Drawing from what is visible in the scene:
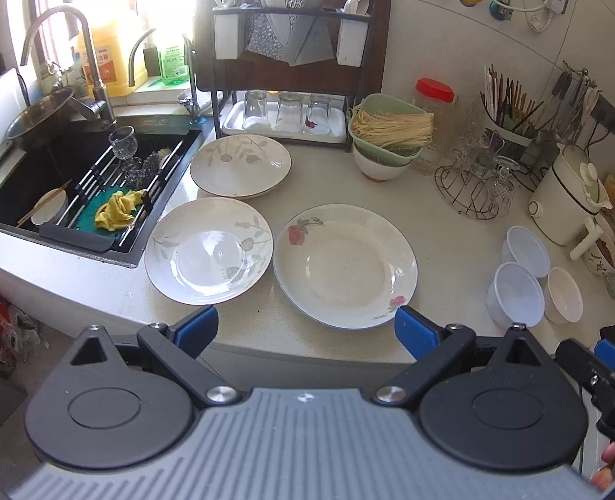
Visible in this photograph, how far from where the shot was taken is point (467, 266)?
1.462ft

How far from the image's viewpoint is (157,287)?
0.329 meters

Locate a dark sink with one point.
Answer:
(49, 169)

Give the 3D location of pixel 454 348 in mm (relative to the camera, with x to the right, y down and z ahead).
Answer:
(47, 34, 80)

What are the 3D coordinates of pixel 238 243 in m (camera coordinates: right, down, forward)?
(-0.104, 0.003, 0.425)

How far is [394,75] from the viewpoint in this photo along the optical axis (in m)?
0.579

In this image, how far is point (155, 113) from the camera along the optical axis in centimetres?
65.8

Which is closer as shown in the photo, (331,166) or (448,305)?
(448,305)

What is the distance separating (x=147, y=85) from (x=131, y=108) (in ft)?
0.272

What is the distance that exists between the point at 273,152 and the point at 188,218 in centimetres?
21.3

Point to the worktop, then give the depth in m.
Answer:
(453,238), 0.480 m

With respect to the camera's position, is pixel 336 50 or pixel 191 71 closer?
pixel 336 50

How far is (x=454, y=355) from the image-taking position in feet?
0.249

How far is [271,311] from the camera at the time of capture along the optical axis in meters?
0.369

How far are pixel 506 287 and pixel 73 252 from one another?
752 mm

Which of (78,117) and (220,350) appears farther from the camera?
(78,117)

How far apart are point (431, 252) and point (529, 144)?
1.505ft

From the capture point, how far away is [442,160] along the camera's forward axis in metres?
0.616

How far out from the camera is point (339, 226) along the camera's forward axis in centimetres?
45.0
